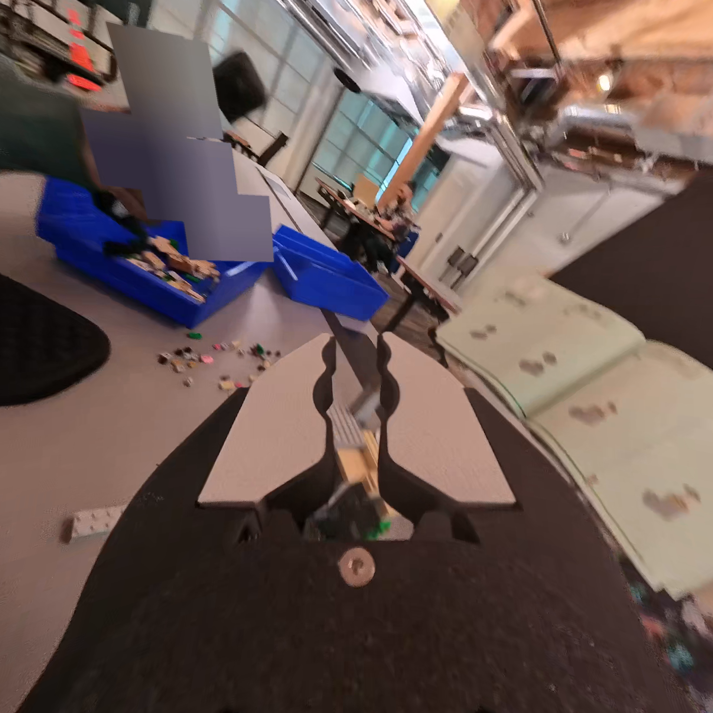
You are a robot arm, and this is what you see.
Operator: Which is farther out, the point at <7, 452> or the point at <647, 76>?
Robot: the point at <647, 76>
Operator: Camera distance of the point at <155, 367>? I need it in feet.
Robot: 1.1 ft
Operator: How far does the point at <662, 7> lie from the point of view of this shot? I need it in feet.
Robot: 7.8 ft
